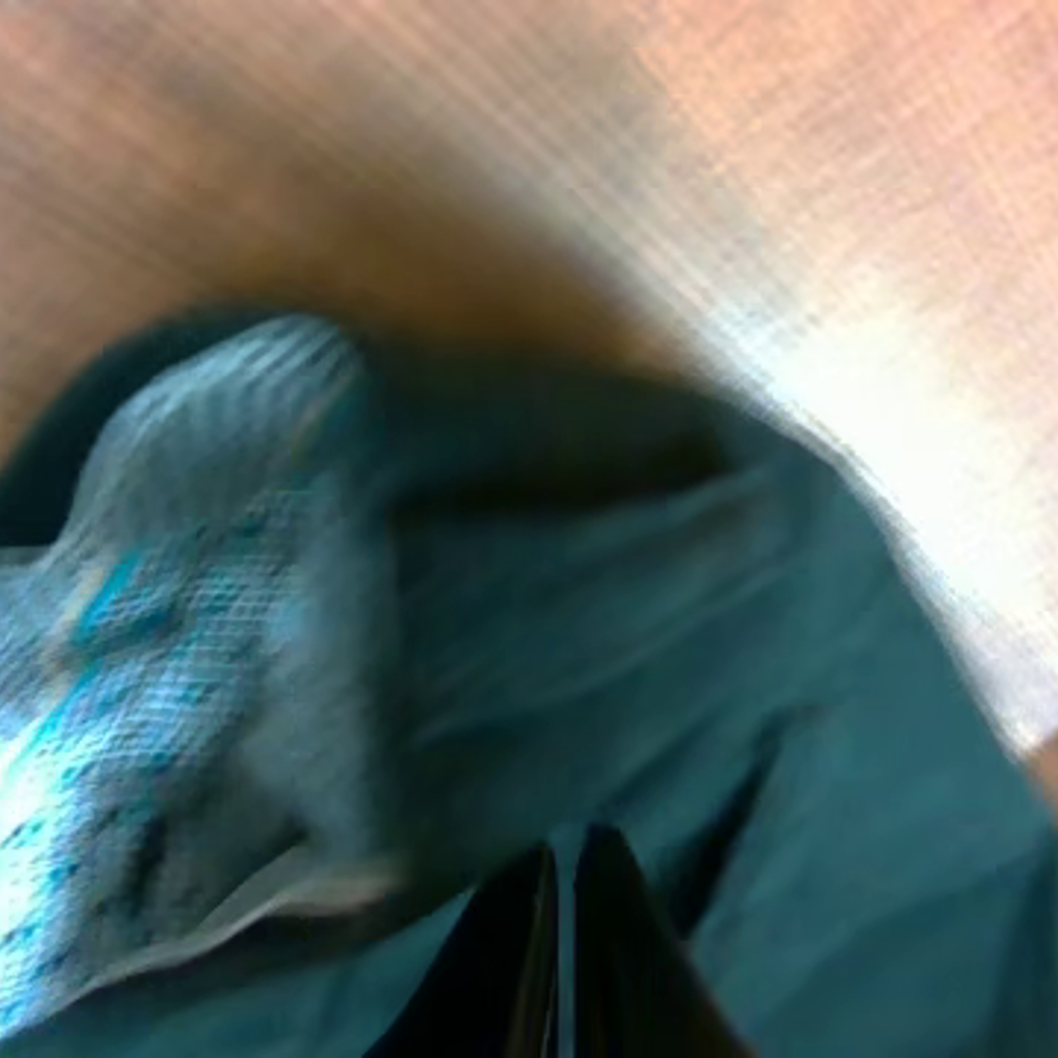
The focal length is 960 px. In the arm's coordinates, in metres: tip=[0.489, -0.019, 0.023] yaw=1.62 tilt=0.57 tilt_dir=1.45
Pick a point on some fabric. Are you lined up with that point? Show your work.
Fabric: pixel (427, 621)
Going straight down, the gripper lands at: (446, 710)
Gap right in the image ≈ 0.000 m
Gap up in the image ≈ 0.011 m
Image right, in the arm's axes = (cos(yaw), sin(yaw)) = (cos(1.62), sin(1.62)) = (-0.049, 0.999)
Image up, in the arm's axes = (-sin(yaw), cos(yaw)) = (-0.999, -0.049)
Move = gap right × image right + gap up × image up = 0.000 × (-0.049, 0.999) + 0.011 × (-0.999, -0.049) = (-0.011, -0.001) m
Target = tip + move = (0.489, -0.019) + (-0.011, -0.001) = (0.478, -0.020) m
Distance to move = √((-0.011)² + (-0.001)²) = 0.011 m
Lined up (within 0.02 m)? 0.011 < 0.02, so yes
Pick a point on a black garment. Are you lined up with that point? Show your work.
Black garment: pixel (674, 674)
Going straight down, the gripper lands at: (446, 710)
Gap right in the image ≈ 0.035 m
Gap up in the image ≈ -0.010 m, after correcting for the viewing angle (in raw pixels, the point is above the landing spot)
Image right, in the arm's axes = (cos(yaw), sin(yaw)) = (cos(1.62), sin(1.62)) = (-0.049, 0.999)
Image up, in the arm's axes = (-sin(yaw), cos(yaw)) = (-0.999, -0.049)
Move = gap right × image right + gap up × image up = 0.035 × (-0.049, 0.999) + (-0.010) × (-0.999, -0.049) = (0.008, 0.035) m
Target = tip + move = (0.489, -0.019) + (0.008, 0.035) = (0.497, 0.016) m
Distance to move = √(0.008² + 0.035²) = 0.036 m
Lined up (within 0.02 m)? 0.036 ≥ 0.02, so no
